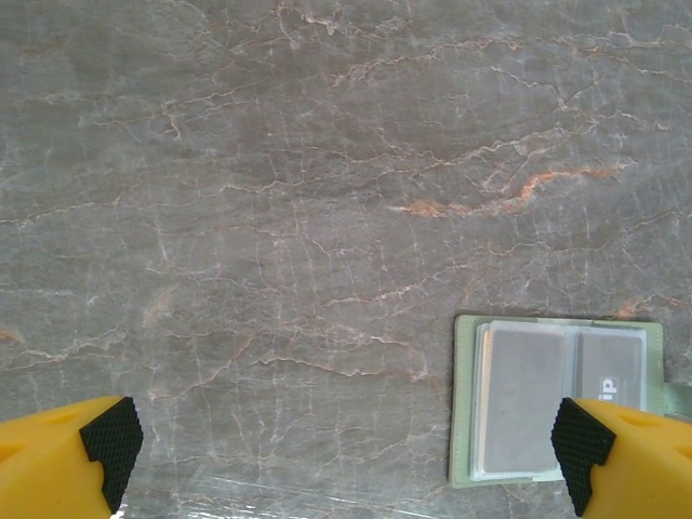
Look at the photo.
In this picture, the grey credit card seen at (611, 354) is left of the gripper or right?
right
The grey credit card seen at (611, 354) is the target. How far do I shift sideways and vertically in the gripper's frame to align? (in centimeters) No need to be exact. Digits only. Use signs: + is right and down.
18, 11
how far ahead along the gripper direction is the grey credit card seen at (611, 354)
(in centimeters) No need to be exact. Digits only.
16
